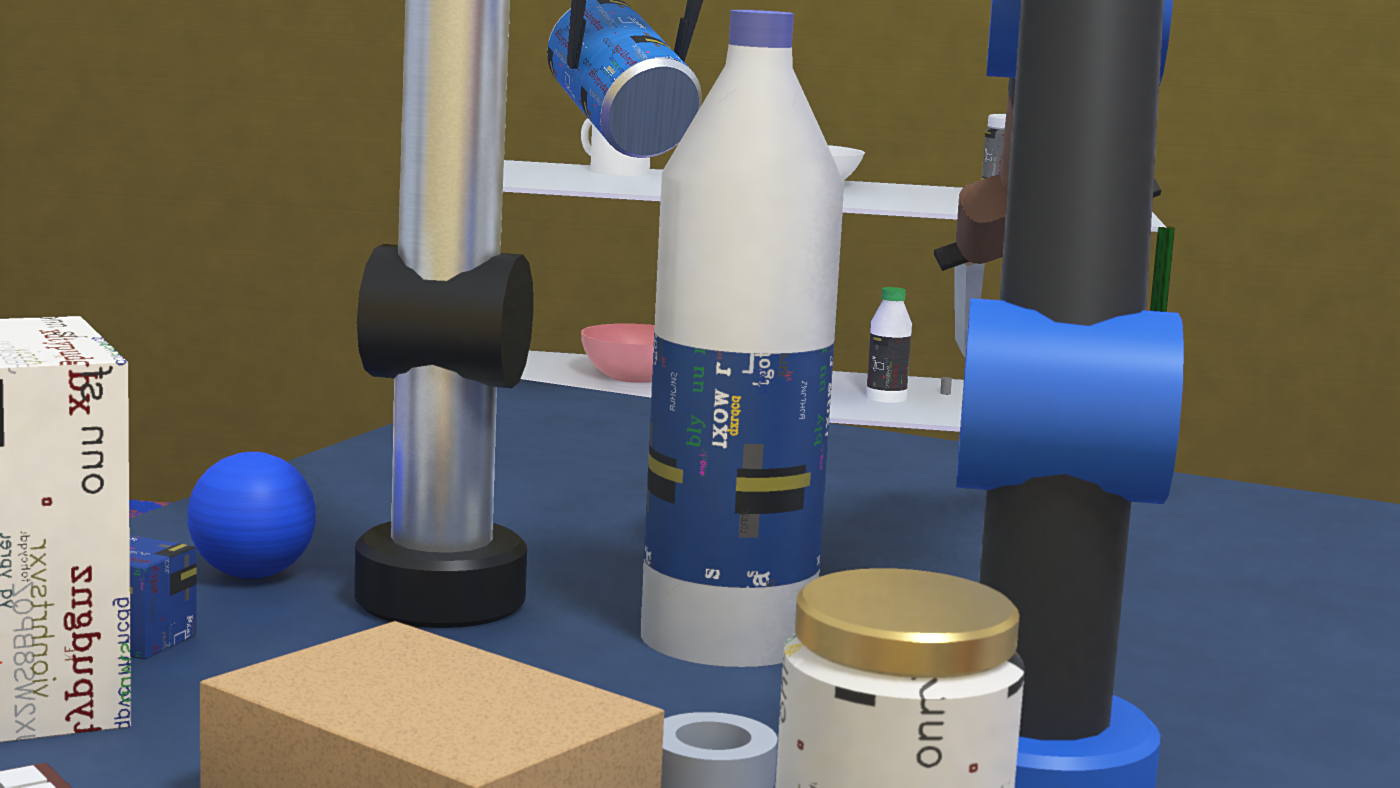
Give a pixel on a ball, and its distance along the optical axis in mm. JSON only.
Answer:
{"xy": [251, 515], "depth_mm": 1094}

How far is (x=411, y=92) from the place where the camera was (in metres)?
1.035

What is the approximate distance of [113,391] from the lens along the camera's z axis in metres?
0.883

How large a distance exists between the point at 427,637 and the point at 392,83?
301.4 centimetres

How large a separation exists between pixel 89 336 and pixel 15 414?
0.229ft

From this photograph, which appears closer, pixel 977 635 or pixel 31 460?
pixel 977 635

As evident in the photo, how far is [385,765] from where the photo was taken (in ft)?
2.535

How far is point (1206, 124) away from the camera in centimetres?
368.8

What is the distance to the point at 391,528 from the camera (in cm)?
109.3

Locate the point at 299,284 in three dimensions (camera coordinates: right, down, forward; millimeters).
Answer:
(-733, -200, 3897)

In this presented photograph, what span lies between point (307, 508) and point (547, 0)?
273.8cm

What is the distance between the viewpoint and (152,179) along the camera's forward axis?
3.882 meters

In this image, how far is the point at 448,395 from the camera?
1.056m

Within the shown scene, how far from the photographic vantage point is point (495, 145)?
3.425ft

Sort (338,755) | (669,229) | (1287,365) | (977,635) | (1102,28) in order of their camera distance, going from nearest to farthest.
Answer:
(977,635) → (338,755) → (1102,28) → (669,229) → (1287,365)

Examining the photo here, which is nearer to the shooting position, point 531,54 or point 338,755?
point 338,755

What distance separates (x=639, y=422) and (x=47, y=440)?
690mm

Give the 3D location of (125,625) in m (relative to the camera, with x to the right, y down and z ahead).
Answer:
(-0.244, 0.099, 0.906)
